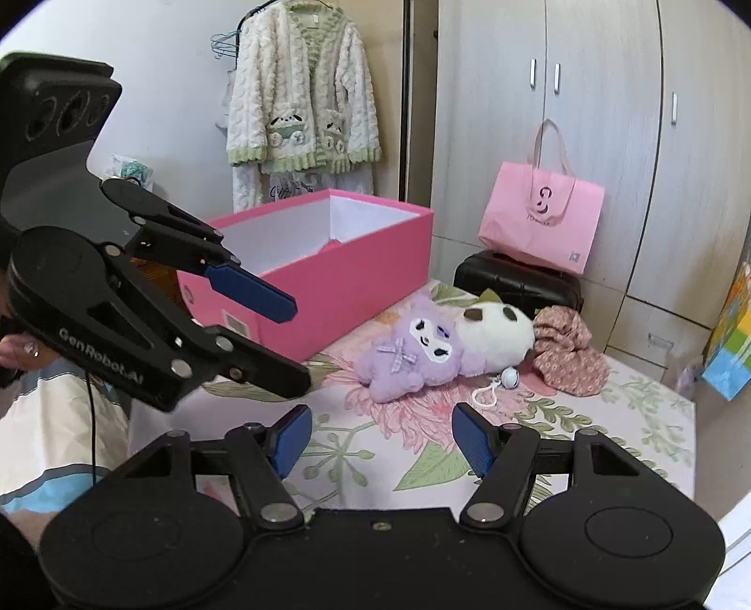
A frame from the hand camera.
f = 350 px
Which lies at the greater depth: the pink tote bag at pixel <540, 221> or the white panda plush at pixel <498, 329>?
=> pink tote bag
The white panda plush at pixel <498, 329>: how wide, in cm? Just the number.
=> 7.3
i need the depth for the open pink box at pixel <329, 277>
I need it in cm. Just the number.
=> 33.4
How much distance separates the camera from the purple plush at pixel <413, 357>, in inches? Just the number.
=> 12.1
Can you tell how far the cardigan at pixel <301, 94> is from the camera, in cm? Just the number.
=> 92.0
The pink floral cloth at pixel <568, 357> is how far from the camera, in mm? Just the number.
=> 313
